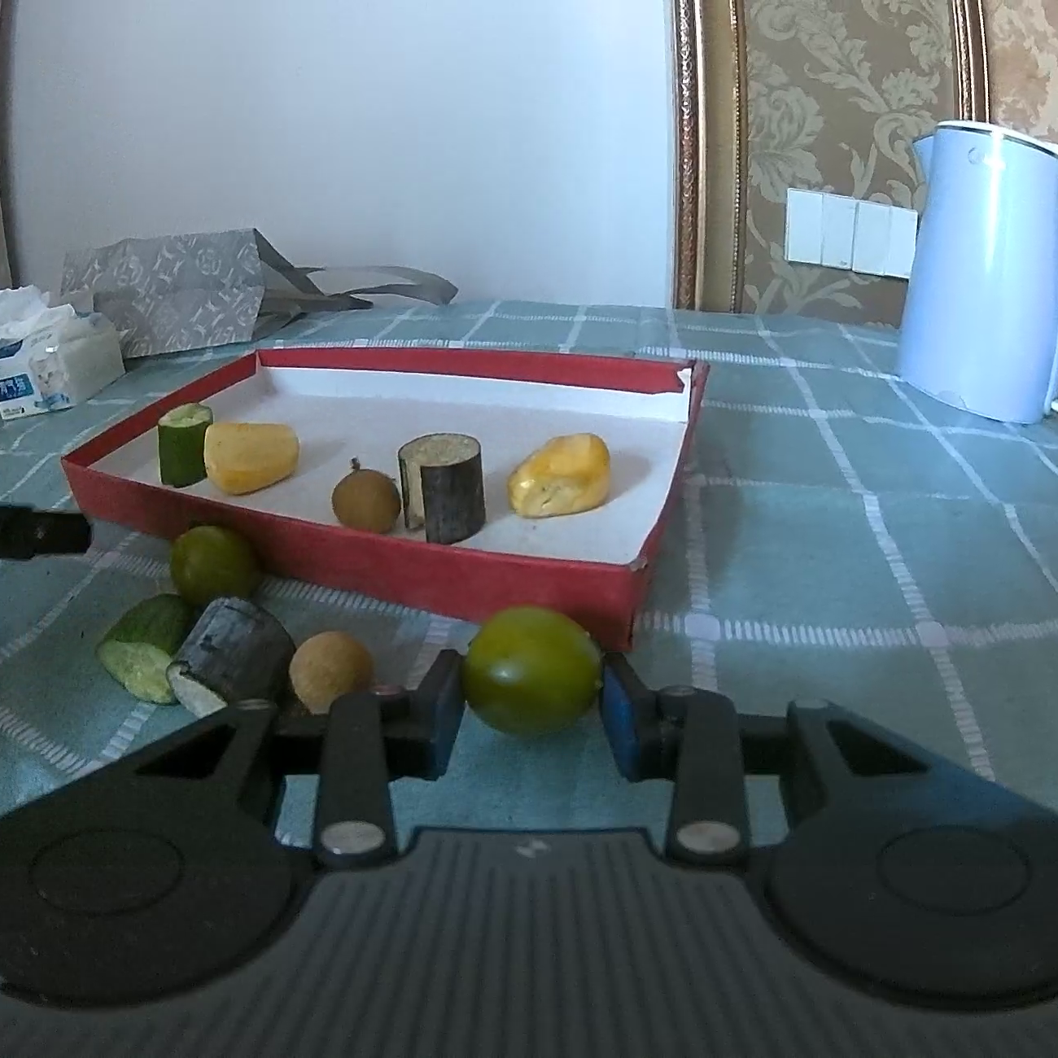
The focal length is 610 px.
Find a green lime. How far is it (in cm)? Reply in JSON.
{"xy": [532, 670], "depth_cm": 12.8}
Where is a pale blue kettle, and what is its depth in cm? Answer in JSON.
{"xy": [989, 343], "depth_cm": 35.5}
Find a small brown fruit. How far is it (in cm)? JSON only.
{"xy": [365, 497], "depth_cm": 24.3}
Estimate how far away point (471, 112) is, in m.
0.67
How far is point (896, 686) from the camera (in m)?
0.17
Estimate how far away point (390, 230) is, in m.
0.77
